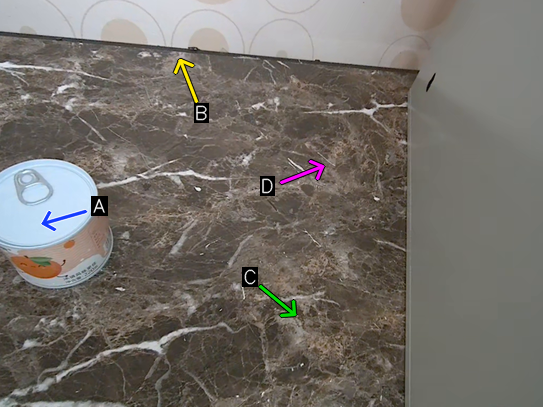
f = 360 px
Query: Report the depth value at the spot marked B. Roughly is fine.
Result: 500 millimeters
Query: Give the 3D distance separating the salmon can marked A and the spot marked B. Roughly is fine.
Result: 300 millimeters
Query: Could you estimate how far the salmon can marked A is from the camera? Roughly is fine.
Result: 271 millimeters
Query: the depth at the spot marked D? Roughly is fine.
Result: 435 millimeters
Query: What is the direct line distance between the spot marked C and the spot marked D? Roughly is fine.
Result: 183 millimeters
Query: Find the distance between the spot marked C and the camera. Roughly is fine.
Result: 322 millimeters
